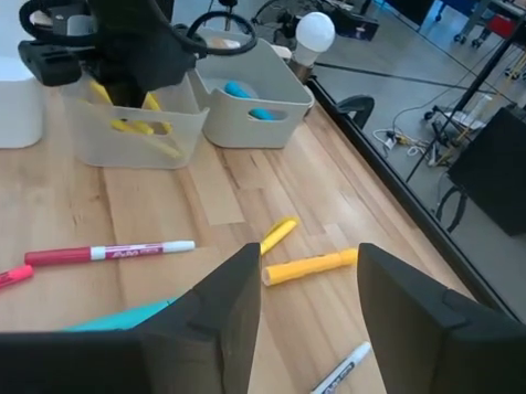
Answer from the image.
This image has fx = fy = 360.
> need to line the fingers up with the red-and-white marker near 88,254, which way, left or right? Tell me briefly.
Confirmed: left.
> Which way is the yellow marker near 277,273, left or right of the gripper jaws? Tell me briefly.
My answer: left.
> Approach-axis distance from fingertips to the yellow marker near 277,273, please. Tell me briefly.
Around 0.202 m forward.
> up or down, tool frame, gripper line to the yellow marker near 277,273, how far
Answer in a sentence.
That's 0.134 m down, gripper frame.
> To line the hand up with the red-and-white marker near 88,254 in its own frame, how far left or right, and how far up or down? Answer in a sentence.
It's 0.170 m left and 0.094 m down.
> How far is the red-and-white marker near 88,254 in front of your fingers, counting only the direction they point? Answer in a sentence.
It's 0.167 m.
